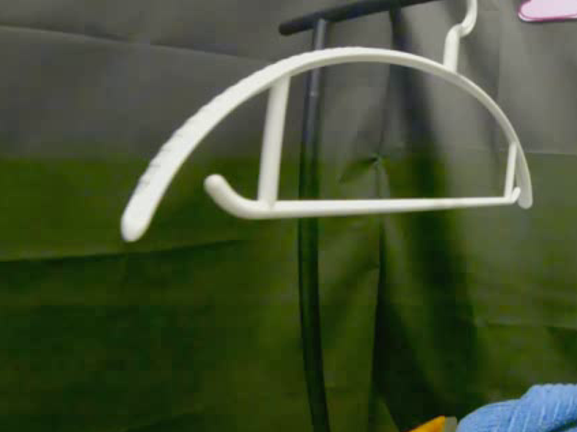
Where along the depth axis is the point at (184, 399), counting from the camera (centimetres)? roughly 83.1 centimetres
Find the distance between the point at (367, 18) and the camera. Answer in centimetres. roughly 99.9 centimetres
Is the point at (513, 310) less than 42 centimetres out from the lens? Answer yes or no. no
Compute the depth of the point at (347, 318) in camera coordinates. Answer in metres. roughly 0.994 metres
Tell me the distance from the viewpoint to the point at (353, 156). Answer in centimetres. roughly 99.4 centimetres
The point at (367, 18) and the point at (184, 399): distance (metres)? roughly 1.089 metres
